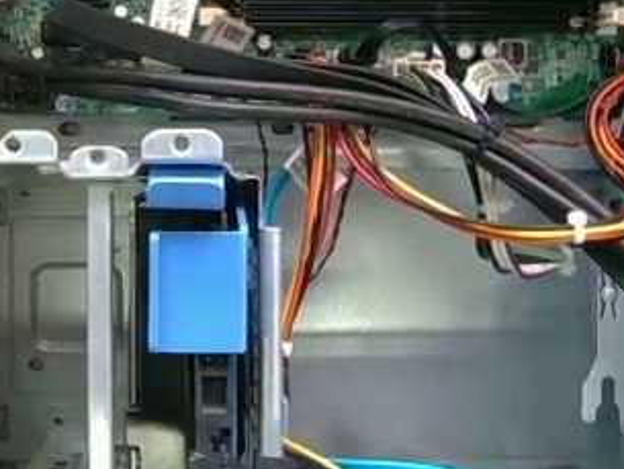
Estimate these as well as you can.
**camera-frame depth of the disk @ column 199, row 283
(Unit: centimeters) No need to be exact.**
17

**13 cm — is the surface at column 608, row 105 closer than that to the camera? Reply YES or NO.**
NO

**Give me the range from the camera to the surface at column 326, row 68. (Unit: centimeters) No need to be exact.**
25

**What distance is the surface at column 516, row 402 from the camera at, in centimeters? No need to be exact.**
35

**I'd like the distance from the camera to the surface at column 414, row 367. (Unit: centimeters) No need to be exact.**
34

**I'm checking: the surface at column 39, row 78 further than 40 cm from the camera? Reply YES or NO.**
NO

